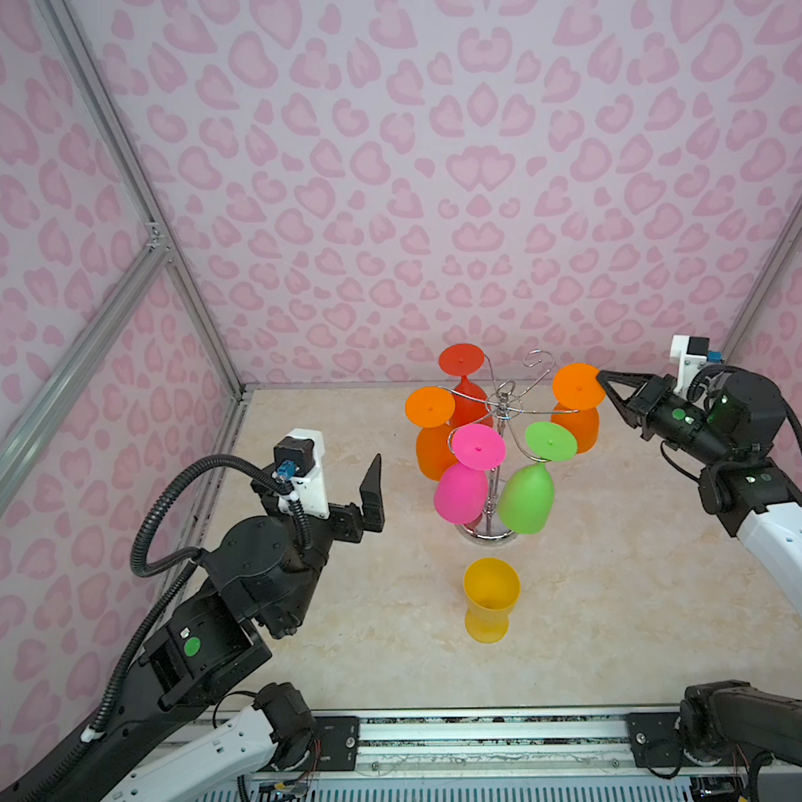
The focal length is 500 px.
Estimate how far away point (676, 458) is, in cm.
64.0
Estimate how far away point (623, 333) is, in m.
1.161
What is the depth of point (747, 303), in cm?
108.5
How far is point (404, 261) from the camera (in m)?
1.017
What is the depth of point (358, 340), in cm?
116.5
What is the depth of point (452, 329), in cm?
114.3
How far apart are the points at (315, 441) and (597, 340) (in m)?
0.865
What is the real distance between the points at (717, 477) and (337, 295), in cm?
81.9
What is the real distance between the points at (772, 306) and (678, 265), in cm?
22.5
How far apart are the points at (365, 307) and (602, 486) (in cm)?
63.8
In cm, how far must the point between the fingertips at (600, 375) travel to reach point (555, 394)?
7.2
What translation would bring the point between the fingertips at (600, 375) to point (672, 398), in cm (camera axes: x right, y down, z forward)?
7.1, 3.7, -7.0
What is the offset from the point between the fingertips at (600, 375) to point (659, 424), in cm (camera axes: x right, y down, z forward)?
5.5, 7.1, -7.0
